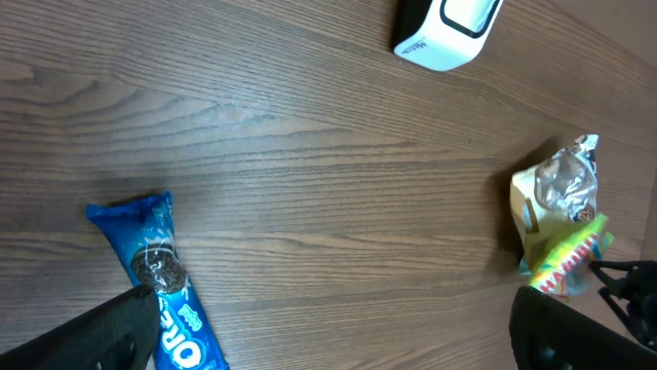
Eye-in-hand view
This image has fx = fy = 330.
Report the depth value at point (466, 201).
[A] 48.2 centimeters [B] 34.0 centimeters [C] 24.0 centimeters
Answer: A
If you measured straight from point (583, 102) to point (533, 223) with a ruler, what would you get?
[A] 28.8 centimeters [B] 52.9 centimeters [C] 97.0 centimeters [D] 177.8 centimeters
Answer: A
How far is point (110, 355) from me, looking through this camera?
[A] 14.0 centimeters [B] 26.0 centimeters [C] 7.6 centimeters [D] 48.3 centimeters
Answer: C
Am I right that point (583, 102) is closer to the camera than point (596, 225), or not?
[A] Yes [B] No
Answer: B
Estimate the camera's range to point (533, 223).
[A] 48.8 centimeters [B] 70.6 centimeters
Answer: A
Checking: how far is point (513, 258) from my camera right now?
[A] 55.3 centimeters [B] 22.2 centimeters [C] 14.1 centimeters [D] 35.1 centimeters
Answer: A
